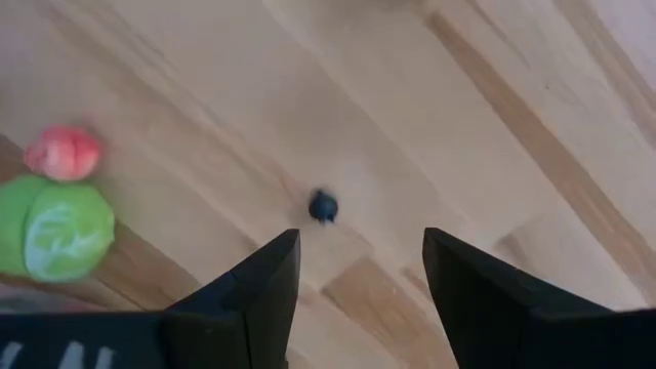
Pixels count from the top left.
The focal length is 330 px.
If I'm looking through this camera, how far away is the surface at (414, 192) in millimeters? No need to be exact. Just the number.

168

What's the z-distance of the tiny dark berry at (323, 206) from the camera in millimeters? No need to be exact. Just the number.

166

Depth to the surface at (508, 192), please. (in millimeters) No need to be exact. Just the number.

167

